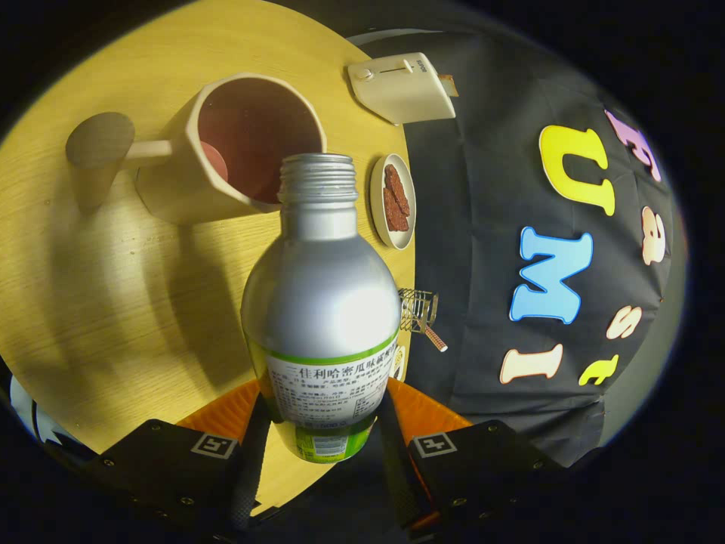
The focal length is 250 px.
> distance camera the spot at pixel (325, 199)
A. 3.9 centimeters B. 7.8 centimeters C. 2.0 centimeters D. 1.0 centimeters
B
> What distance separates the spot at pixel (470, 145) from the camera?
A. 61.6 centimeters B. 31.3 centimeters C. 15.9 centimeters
A
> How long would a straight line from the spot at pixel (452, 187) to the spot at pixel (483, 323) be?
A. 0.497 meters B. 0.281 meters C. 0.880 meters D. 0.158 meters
A
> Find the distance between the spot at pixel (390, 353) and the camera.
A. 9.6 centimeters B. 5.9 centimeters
A
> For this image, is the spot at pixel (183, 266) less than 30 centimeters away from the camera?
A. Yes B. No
A
